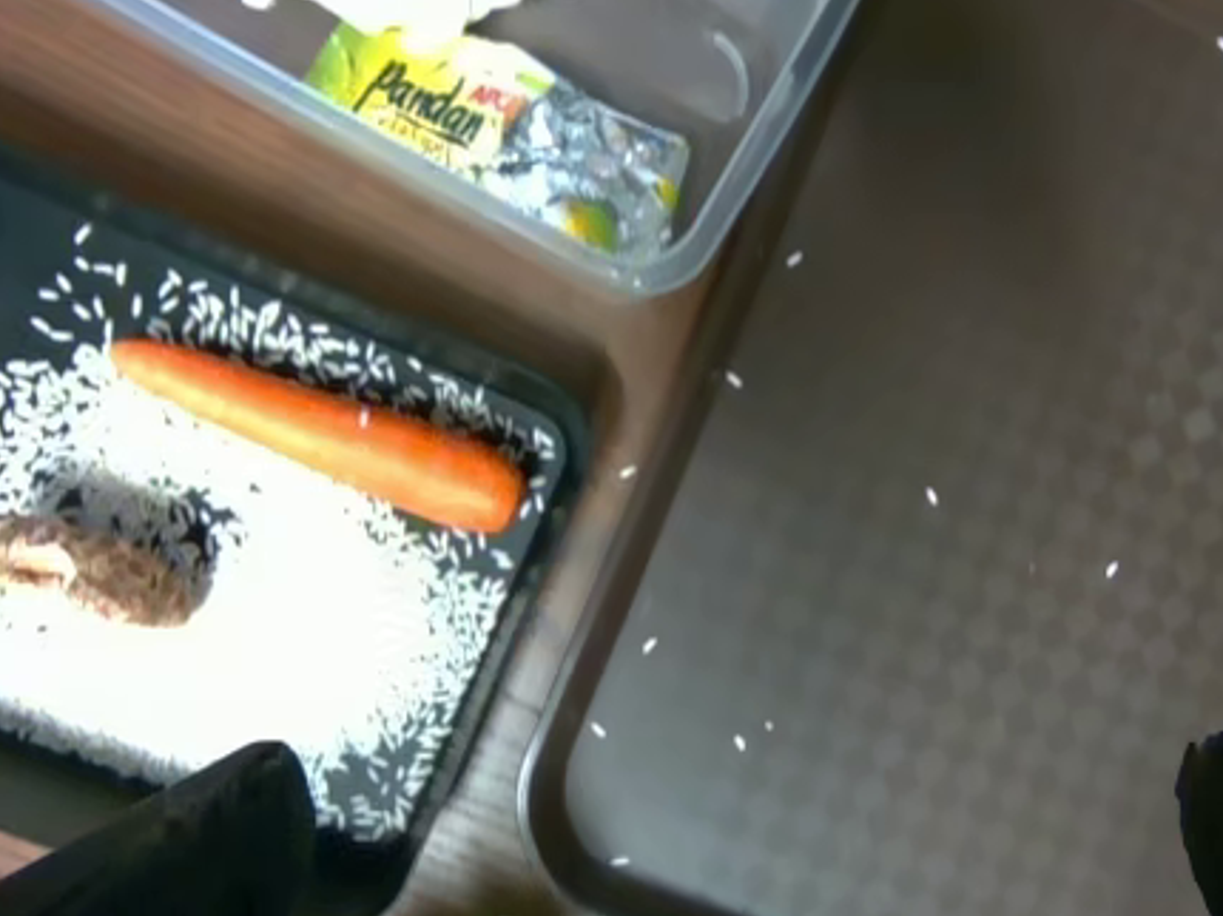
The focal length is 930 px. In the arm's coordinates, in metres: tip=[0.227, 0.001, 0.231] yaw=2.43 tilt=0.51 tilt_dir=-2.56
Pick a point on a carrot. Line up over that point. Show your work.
Carrot: at (391, 456)
Going straight down, the gripper lands at: (643, 571)
Gap right in the picture ~ -0.082 m
Gap up in the picture ~ 0.039 m
Picture right, in the arm's axes = (cos(yaw), sin(yaw)) = (cos(2.43), sin(2.43)) = (-0.757, 0.653)
Picture up, in the arm's axes = (-sin(yaw), cos(yaw)) = (-0.653, -0.757)
Move = gap right * picture right + gap up * picture up = -0.082 * (-0.757, 0.653) + 0.039 * (-0.653, -0.757) = (0.037, -0.083) m
Goal = tip + move = (0.227, 0.001) + (0.037, -0.083) = (0.264, -0.082) m
Distance to move = sqrt(0.037**2 + (-0.083)**2) = 0.091 m
Lined up before the move (within 0.02 m)? 0.091 >= 0.02, so no
